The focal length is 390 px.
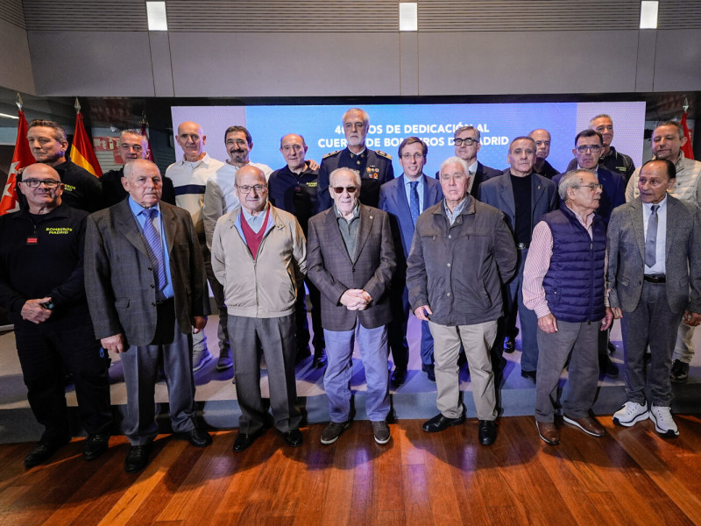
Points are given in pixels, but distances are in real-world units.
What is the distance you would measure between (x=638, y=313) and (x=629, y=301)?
11 centimetres

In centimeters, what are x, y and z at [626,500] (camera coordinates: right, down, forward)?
(141, 121, 200)

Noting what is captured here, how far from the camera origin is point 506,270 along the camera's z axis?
96.4 inches

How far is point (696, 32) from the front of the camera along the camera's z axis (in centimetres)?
462

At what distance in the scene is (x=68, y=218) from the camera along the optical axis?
7.82ft

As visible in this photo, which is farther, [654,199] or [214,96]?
[214,96]

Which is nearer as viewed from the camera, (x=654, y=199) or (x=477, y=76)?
(x=654, y=199)

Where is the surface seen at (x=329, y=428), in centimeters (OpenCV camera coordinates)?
(-14, 110, 261)

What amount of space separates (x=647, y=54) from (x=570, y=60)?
3.04ft

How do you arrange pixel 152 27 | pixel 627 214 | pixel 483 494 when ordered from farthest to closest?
pixel 152 27 → pixel 627 214 → pixel 483 494

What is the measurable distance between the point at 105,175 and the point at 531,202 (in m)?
3.22

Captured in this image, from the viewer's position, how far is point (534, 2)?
181 inches

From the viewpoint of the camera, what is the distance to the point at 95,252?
2.21 metres

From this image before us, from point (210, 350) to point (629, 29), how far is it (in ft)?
19.6

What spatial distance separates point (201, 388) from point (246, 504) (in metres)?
1.13

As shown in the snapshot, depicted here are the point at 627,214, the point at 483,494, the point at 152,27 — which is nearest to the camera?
the point at 483,494

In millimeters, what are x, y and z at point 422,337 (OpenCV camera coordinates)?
(567, 581, 3070)

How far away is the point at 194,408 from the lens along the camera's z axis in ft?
8.52

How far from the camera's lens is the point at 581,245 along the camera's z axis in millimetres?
2303

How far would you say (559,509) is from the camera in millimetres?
1948

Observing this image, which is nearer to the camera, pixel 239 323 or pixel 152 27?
pixel 239 323

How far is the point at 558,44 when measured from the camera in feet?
15.3

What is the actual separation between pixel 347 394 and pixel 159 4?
4.79 meters
